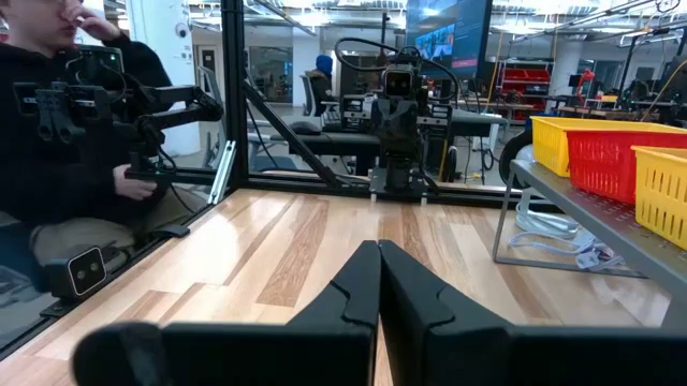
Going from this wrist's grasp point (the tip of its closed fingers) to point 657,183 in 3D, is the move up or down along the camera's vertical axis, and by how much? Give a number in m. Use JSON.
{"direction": "up", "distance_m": 0.026}

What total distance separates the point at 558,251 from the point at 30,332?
26.94 inches

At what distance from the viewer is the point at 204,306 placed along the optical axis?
389 mm

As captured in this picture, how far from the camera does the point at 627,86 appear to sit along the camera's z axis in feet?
14.335

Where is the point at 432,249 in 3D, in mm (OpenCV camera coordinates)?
(139, 87, 549)

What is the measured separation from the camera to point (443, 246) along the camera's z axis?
564 mm

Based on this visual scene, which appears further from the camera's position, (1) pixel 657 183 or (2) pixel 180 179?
(2) pixel 180 179

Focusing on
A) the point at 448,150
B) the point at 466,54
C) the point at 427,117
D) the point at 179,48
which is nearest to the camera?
the point at 427,117

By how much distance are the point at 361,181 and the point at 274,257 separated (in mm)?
370

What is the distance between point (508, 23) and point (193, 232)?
16.473ft

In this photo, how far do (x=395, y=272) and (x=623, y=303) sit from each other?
500 mm

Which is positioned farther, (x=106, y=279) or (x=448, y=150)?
(x=448, y=150)

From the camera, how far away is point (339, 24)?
4460 millimetres

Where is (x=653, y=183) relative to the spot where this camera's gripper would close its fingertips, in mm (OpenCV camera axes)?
(203, -26, 128)

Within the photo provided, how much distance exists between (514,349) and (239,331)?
0.091 feet

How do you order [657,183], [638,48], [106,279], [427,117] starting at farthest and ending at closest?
[638,48], [427,117], [106,279], [657,183]

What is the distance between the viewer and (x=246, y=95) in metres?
0.737

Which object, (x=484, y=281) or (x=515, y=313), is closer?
(x=515, y=313)

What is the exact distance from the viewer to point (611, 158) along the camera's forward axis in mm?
302

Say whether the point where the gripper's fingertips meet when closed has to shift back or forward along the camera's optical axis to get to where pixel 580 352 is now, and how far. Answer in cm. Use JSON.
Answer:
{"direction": "back", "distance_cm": 7.5}

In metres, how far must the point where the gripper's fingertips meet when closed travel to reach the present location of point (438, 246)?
0.480

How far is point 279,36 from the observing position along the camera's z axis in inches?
178.83

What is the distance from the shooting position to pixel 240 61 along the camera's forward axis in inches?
27.97

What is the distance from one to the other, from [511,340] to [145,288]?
464 millimetres

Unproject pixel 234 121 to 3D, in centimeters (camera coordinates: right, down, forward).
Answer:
(-23.5, -15.7, 74.9)

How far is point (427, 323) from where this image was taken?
0.059 metres

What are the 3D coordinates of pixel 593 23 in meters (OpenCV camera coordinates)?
(3.160, -2.174, 4.363)
